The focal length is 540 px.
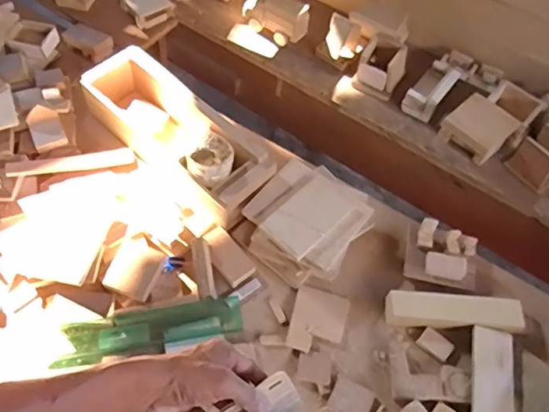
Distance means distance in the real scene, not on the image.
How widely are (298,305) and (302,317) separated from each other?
18mm

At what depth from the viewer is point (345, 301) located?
0.735m

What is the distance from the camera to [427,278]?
731mm

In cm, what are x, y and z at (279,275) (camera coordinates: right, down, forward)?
(0.7, 9.7, 75.1)

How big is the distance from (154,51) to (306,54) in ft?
1.163

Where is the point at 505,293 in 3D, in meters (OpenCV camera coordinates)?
(0.310, 0.117, 0.748)

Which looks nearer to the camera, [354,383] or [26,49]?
[354,383]

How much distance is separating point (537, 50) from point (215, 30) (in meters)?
0.522

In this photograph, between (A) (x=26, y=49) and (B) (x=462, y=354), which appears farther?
(A) (x=26, y=49)

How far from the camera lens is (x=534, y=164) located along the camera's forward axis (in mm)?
809

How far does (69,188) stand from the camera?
777 millimetres

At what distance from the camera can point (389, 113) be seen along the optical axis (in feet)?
2.914

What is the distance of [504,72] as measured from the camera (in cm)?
88.8

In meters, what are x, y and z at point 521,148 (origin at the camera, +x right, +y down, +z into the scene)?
(0.367, -0.085, 0.829)

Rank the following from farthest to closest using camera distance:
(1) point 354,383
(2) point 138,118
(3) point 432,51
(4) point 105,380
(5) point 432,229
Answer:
(3) point 432,51 → (2) point 138,118 → (5) point 432,229 → (1) point 354,383 → (4) point 105,380

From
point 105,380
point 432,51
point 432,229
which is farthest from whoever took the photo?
point 432,51

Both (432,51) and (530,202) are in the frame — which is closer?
(530,202)

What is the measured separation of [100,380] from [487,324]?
49.0 centimetres

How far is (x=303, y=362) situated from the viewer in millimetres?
680

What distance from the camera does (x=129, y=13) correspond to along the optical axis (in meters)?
0.954

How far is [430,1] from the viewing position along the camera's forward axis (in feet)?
2.916

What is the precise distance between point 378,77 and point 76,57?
0.517 metres

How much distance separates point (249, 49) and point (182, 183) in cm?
29.7
